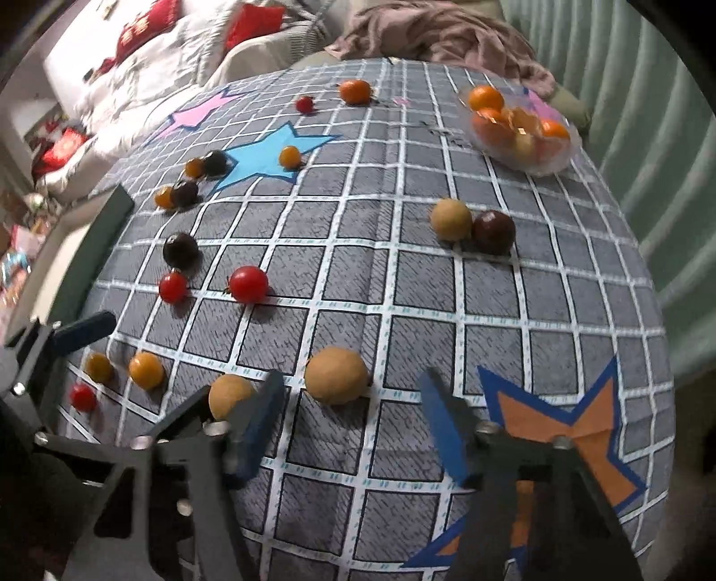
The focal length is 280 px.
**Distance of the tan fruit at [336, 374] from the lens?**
Maybe 108 mm.

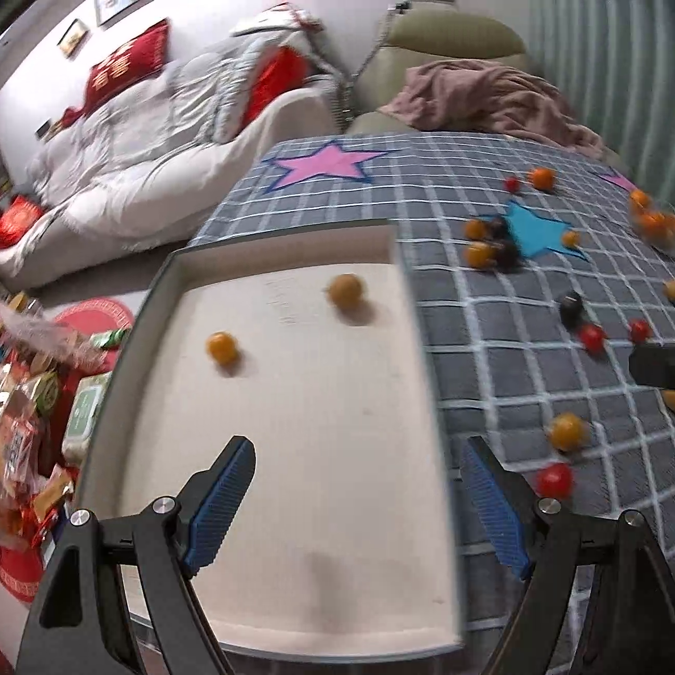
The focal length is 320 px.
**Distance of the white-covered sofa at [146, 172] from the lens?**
Maybe 924 mm.

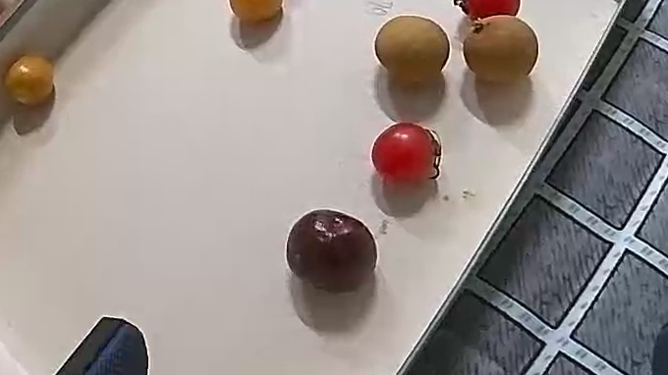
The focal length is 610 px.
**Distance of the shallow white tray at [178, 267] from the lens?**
Maybe 201 mm.

